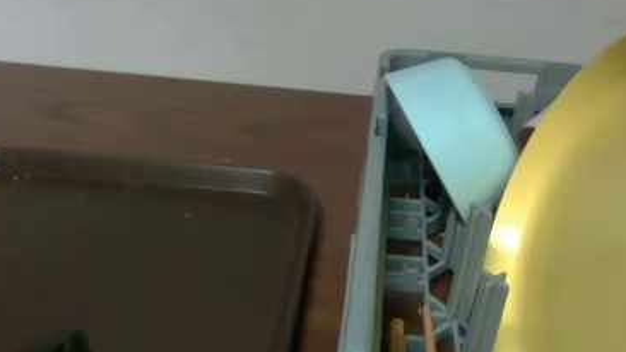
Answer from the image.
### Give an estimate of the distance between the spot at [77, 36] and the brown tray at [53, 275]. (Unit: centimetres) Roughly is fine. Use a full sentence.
In the real scene, the spot at [77, 36] and the brown tray at [53, 275] are separated by 37 centimeters, point to point.

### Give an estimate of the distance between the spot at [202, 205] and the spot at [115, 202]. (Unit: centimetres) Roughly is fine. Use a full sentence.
In the real scene, the spot at [202, 205] and the spot at [115, 202] are separated by 6 centimeters, point to point.

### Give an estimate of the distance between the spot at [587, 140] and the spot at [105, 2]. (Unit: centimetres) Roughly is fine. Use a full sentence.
In the real scene, the spot at [587, 140] and the spot at [105, 2] are separated by 52 centimeters, point to point.

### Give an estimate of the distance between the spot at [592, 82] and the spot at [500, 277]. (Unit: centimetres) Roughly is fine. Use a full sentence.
In the real scene, the spot at [592, 82] and the spot at [500, 277] are separated by 12 centimeters, point to point.

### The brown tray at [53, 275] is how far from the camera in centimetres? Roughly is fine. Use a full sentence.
The image puts the brown tray at [53, 275] at a depth of 35 centimeters.

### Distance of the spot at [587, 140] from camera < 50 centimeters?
yes

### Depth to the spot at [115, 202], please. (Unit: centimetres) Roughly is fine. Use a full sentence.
The range from the camera to the spot at [115, 202] is 42 centimeters.

